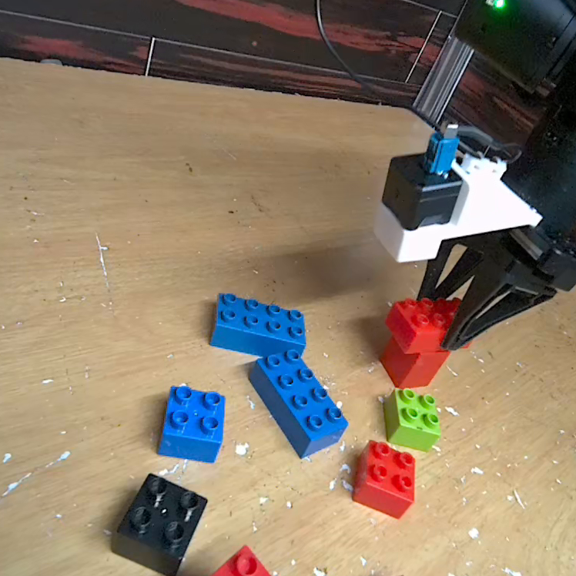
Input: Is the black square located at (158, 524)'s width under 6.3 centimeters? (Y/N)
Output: Y.
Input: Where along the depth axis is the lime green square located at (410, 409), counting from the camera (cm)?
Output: 34.4 centimeters.
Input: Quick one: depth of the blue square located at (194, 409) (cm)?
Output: 28.1 centimeters.
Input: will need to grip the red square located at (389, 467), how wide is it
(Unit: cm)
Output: 3.2 centimeters.
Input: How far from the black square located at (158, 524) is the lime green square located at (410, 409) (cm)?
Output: 17.8 centimeters.
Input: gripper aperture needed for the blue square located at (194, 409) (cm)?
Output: 3.0 centimeters.
